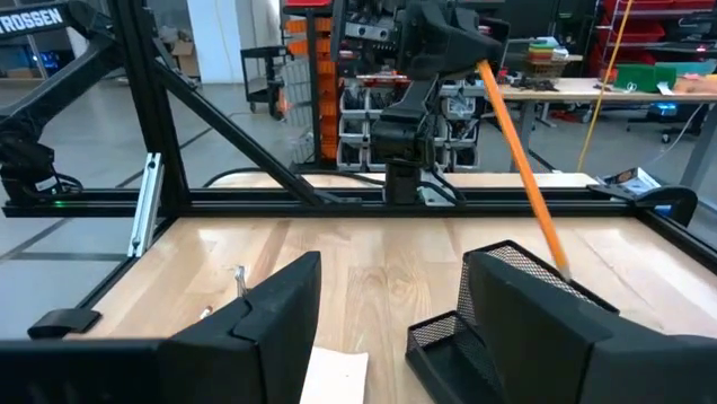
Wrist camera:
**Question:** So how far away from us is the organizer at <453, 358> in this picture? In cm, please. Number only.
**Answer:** 32

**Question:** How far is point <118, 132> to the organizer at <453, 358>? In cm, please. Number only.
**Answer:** 424

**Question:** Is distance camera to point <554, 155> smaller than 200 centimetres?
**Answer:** No

